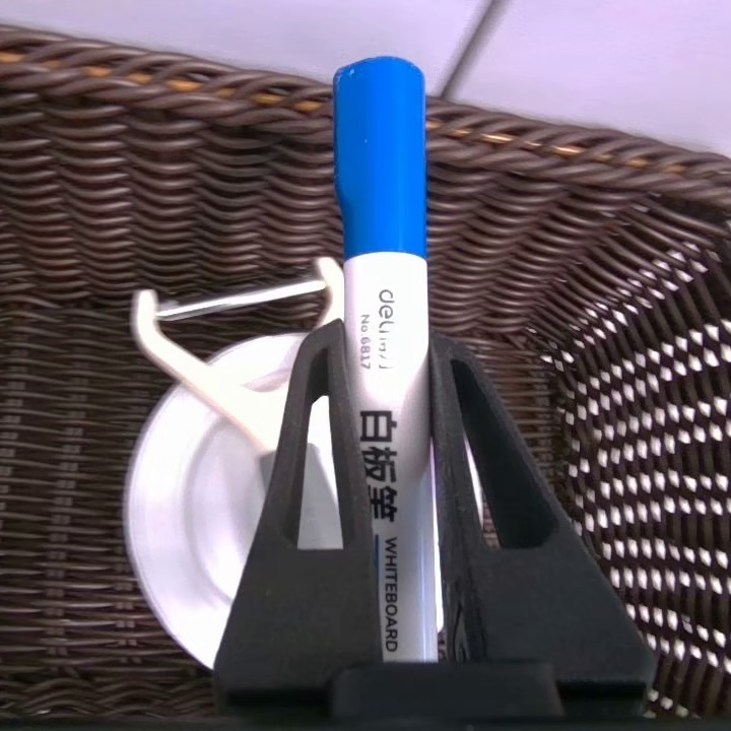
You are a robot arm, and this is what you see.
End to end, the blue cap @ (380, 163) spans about 4 centimeters.
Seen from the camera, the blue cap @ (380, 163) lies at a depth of 15 centimeters.
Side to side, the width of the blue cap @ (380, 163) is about 2 centimeters.
